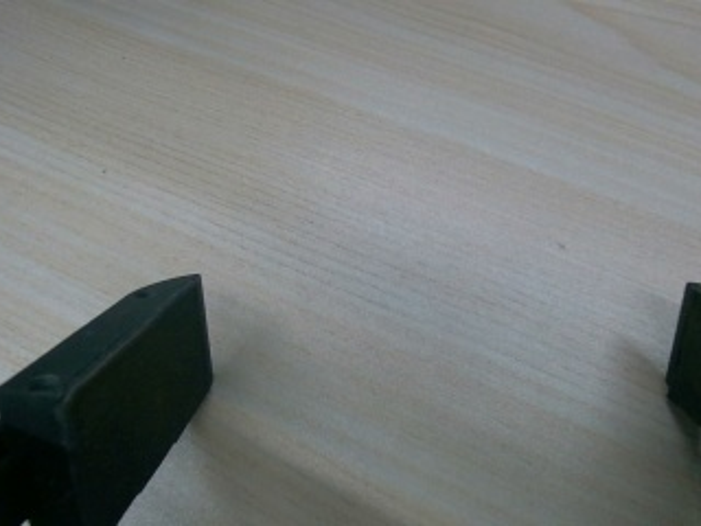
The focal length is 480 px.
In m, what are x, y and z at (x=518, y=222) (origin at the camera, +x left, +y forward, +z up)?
(-0.031, 0.085, 0.007)

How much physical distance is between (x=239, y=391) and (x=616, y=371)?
0.059 meters

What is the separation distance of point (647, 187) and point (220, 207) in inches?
3.22

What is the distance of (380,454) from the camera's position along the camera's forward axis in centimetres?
6.8

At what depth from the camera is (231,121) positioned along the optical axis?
102 mm

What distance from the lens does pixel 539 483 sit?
0.065 metres

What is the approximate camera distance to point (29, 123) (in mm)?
105

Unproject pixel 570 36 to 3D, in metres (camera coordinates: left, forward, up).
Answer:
(-0.053, 0.109, 0.055)

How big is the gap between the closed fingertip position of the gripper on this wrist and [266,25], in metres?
0.075

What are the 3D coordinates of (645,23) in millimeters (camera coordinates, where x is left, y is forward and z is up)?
(-73, 110, 59)

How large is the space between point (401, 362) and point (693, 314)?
0.041 metres

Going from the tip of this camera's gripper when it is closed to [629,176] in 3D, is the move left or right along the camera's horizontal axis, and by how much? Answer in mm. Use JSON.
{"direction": "right", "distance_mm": 36}

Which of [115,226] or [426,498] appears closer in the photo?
[426,498]

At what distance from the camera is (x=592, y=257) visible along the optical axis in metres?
0.081

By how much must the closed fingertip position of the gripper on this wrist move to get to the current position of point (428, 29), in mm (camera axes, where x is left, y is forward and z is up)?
(0, 2, 63)

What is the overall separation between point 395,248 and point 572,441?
4.2cm

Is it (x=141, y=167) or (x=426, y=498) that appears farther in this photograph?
(x=141, y=167)

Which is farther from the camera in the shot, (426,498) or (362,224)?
(362,224)

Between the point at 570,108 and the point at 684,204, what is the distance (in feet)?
0.100

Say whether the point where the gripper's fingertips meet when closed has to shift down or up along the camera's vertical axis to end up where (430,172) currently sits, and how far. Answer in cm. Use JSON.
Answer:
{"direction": "up", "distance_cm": 2.4}

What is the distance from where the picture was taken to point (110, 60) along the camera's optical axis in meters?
0.113

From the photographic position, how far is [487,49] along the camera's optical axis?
109 millimetres

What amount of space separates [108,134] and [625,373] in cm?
10.7

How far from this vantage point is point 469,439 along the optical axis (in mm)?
68

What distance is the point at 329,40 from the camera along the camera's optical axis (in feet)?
0.370
